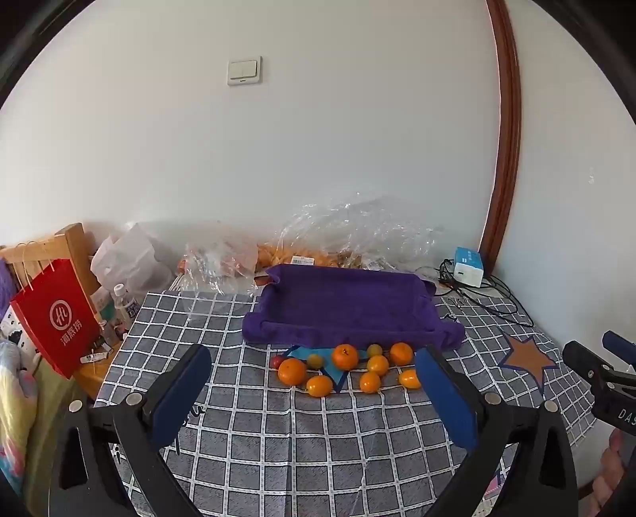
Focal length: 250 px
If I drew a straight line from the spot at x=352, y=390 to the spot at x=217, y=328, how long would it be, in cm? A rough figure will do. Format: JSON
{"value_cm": 26}
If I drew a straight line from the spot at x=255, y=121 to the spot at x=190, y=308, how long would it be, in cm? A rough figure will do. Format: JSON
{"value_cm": 47}
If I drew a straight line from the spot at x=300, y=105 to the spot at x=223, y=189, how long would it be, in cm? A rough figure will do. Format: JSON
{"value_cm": 30}
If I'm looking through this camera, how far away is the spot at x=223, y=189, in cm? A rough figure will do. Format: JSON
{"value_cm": 60}
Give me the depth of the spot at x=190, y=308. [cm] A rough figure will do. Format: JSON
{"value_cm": 45}
